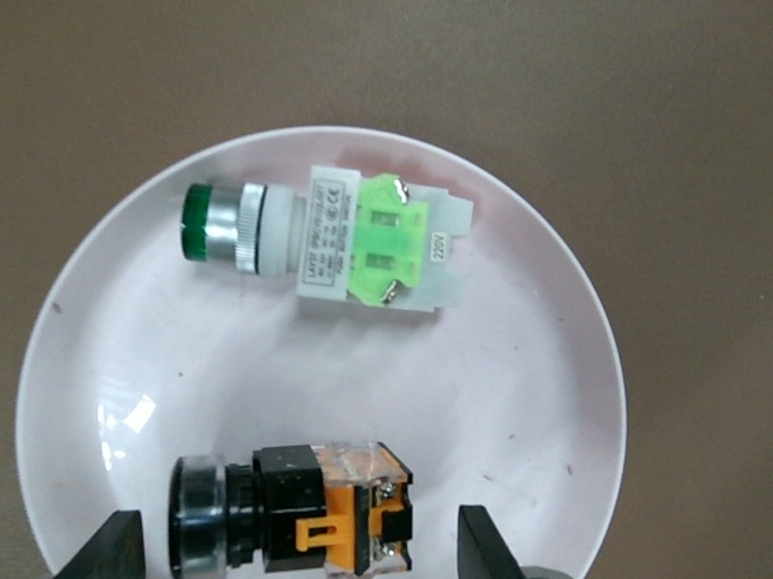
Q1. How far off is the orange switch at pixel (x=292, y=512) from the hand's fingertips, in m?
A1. 0.024 meters

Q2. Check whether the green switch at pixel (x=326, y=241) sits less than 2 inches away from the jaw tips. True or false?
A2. false

